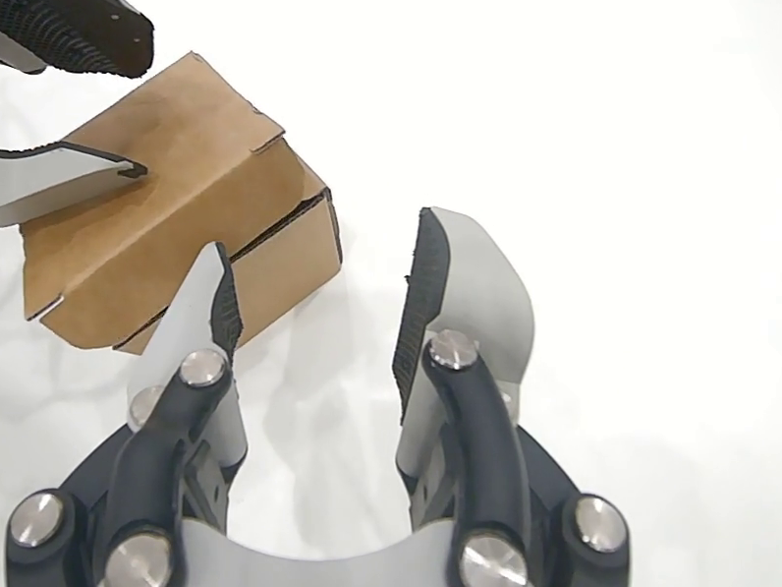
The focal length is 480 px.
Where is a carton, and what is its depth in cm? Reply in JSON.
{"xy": [186, 176], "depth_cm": 14.5}
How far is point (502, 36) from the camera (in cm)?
26.7
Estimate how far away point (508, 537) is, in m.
0.062
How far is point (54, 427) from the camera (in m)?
0.220
